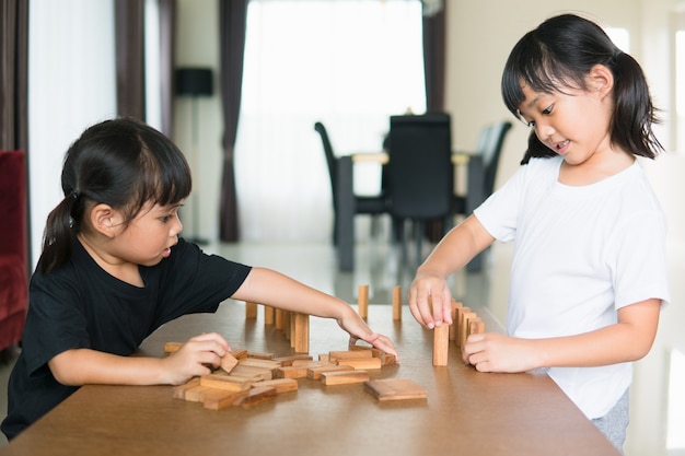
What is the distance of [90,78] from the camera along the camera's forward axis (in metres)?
5.76

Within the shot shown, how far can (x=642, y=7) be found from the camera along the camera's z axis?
9.36 m

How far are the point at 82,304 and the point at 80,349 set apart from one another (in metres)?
0.15

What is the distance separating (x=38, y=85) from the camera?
15.4 feet

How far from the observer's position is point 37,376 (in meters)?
1.18

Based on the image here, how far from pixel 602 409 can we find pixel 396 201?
4.73 m

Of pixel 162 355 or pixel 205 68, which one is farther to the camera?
pixel 205 68

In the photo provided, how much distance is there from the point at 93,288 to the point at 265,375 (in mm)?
369

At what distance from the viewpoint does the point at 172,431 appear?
84cm

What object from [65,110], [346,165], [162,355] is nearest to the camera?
[162,355]

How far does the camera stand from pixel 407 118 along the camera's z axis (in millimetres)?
5867

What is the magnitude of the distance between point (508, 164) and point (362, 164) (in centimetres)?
160

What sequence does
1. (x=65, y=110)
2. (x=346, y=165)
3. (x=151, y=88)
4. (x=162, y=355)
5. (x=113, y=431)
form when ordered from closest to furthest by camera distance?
(x=113, y=431) → (x=162, y=355) → (x=65, y=110) → (x=346, y=165) → (x=151, y=88)

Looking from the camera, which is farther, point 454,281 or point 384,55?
point 384,55

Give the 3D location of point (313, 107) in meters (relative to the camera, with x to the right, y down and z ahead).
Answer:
(-0.30, -1.26, 9.04)

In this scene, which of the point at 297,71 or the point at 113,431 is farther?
the point at 297,71

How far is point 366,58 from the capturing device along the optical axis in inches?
354

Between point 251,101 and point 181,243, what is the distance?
7.69m

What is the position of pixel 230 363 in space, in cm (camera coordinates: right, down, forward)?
(-14, 17, 109)

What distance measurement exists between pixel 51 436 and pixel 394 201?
523 cm

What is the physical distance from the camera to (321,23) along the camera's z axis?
29.4 feet

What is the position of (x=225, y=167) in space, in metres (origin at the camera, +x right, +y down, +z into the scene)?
(-1.21, -0.62, 8.96)

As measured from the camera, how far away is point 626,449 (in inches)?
93.0
